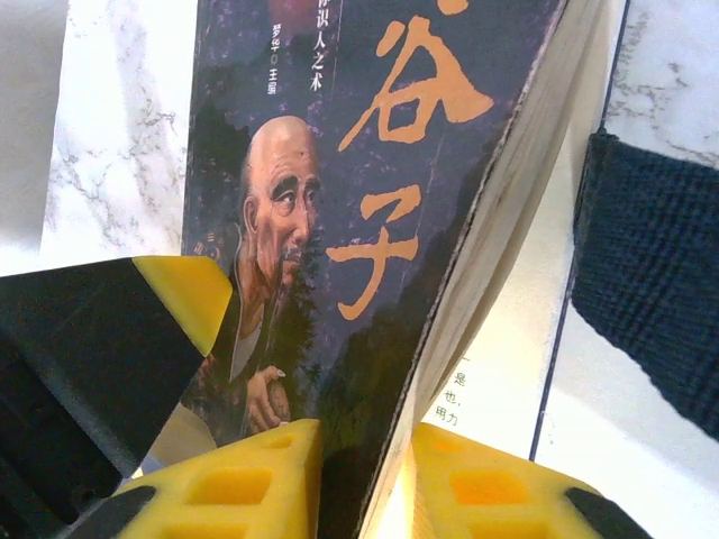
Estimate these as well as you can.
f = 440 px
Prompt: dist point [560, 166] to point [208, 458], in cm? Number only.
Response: 9.6

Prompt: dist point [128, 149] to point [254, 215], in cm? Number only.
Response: 13.6

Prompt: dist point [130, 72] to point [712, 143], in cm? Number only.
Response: 24.6

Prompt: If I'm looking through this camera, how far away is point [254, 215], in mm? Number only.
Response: 140

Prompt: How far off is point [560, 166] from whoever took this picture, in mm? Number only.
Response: 103

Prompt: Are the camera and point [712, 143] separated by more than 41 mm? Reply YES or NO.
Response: YES.

